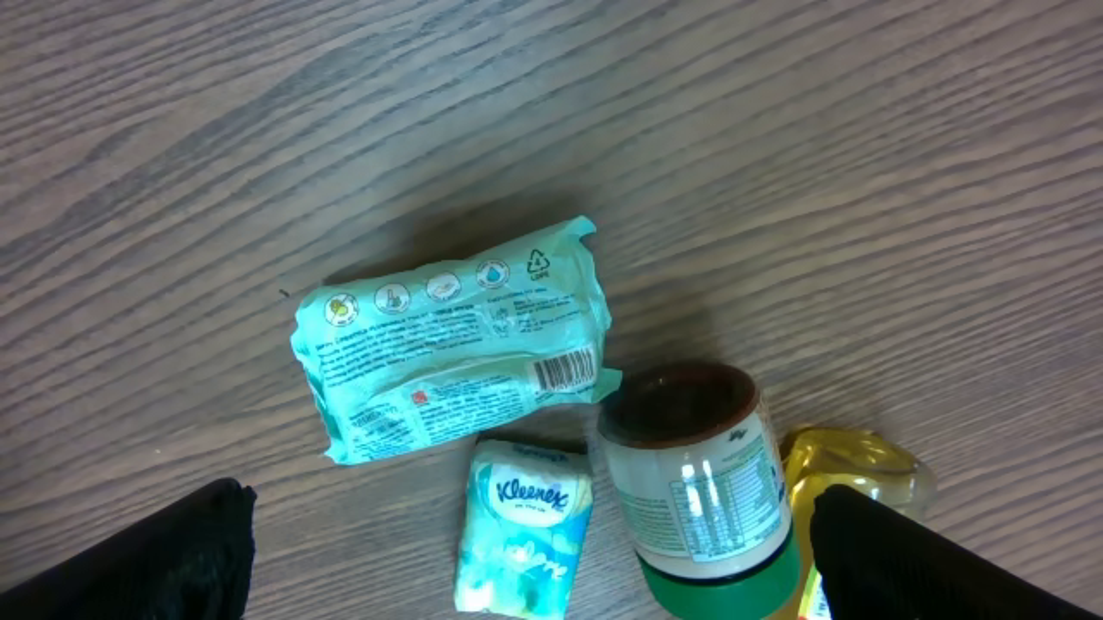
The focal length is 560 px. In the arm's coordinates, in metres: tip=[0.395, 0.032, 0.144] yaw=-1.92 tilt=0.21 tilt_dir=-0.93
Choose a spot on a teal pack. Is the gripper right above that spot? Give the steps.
Teal pack: at (452, 360)
Going straight down, the gripper lands at: (510, 315)
Offset right in the image ~ -0.022 m
Offset up in the image ~ -0.018 m
Image right, in the arm's axes = (cos(yaw), sin(yaw)) = (cos(-1.92), sin(-1.92)) = (-0.342, -0.940)
Image up, in the arm's axes = (-sin(yaw), cos(yaw)) = (0.940, -0.342)
Move = offset right * image right + offset up * image up = -0.022 * (-0.342, -0.940) + (-0.018) * (0.940, -0.342) = (-0.009, 0.027) m
New position = tip + move = (0.395, 0.032) + (-0.009, 0.027) = (0.386, 0.059) m
Distance to move = sqrt((-0.009)**2 + 0.027**2) = 0.028 m
Lined up (within 0.02 m)? 0.028 >= 0.02, so no
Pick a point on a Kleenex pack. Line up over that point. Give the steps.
Kleenex pack: at (526, 524)
Going straight down, the gripper lands at: (510, 315)
Offset right in the image ~ 0.006 m
Offset up in the image ~ -0.089 m
Image right, in the arm's axes = (cos(yaw), sin(yaw)) = (cos(-1.92), sin(-1.92)) = (-0.342, -0.940)
Image up, in the arm's axes = (-sin(yaw), cos(yaw)) = (0.940, -0.342)
Move = offset right * image right + offset up * image up = 0.006 * (-0.342, -0.940) + (-0.089) * (0.940, -0.342) = (-0.086, 0.025) m
New position = tip + move = (0.395, 0.032) + (-0.086, 0.025) = (0.309, 0.057) m
Distance to move = sqrt((-0.086)**2 + 0.025**2) = 0.090 m
Lined up already (within 0.02 m)? 0.090 >= 0.02, so no
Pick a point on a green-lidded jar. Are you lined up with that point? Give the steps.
Green-lidded jar: at (693, 491)
Going straight down, the gripper lands at: (510, 315)
Offset right in the image ~ 0.062 m
Offset up in the image ~ -0.053 m
Image right, in the arm's axes = (cos(yaw), sin(yaw)) = (cos(-1.92), sin(-1.92)) = (-0.342, -0.940)
Image up, in the arm's axes = (-sin(yaw), cos(yaw)) = (0.940, -0.342)
Move = offset right * image right + offset up * image up = 0.062 * (-0.342, -0.940) + (-0.053) * (0.940, -0.342) = (-0.071, -0.040) m
New position = tip + move = (0.395, 0.032) + (-0.071, -0.040) = (0.324, -0.008) m
Distance to move = sqrt((-0.071)**2 + (-0.040)**2) = 0.081 m
Lined up (within 0.02 m)? 0.081 >= 0.02, so no
